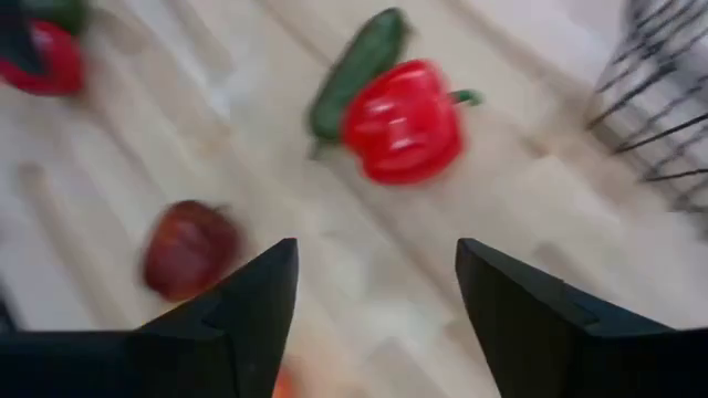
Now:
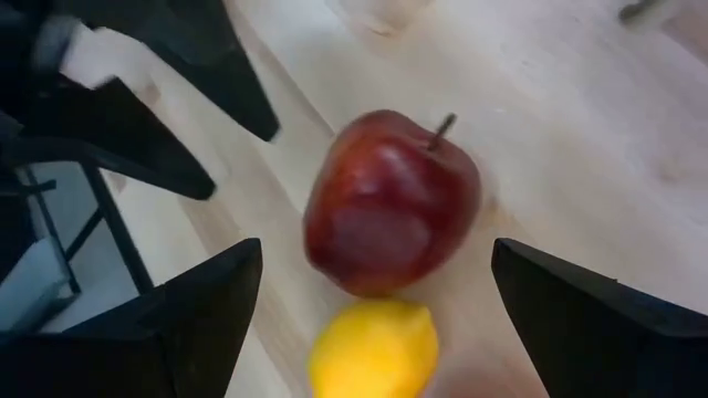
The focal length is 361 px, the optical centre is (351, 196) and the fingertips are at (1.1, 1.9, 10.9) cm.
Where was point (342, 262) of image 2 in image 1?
[164, 284]
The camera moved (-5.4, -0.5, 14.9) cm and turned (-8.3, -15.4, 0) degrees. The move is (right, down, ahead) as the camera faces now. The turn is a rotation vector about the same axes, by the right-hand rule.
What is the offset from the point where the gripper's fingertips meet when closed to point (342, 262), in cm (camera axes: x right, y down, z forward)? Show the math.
Same point in image 1: (164, 284)
Lens distortion: small
Without the rotation = (164, 284) rotated by (8.3, 15.4, 0) degrees = (277, 224)
Shift in x = 277 − 342 = -65 px
Pixels from centre = 277 − 351 = -74 px
Depth = (focal length × move right − pixels from centre × move ahead) ÷ shift = (361 × (-5.4) − (-74) × 14.9) ÷ (-65) = (-1949.4 − (-1102.6)) ÷ (-65) = -846.8 ÷ (-65) = 13.0 cm
Right of the camera = (x − centre x) × depth ÷ focal length = (342 − 351) × 13.0 ÷ 361 = -0.3 cm
Down from the camera = (y − centre y) × depth ÷ focal length = (262 − 196) × 13.0 ÷ 361 = 2.4 cm
From the fingertips = (right, down, depth) − fingertips = (-0.3, 2.4, 13.0) − (1.1, 1.9, 10.9) = (-1.4, 0.5, 2.1) cm
Would closing now pinch that exact spot? no
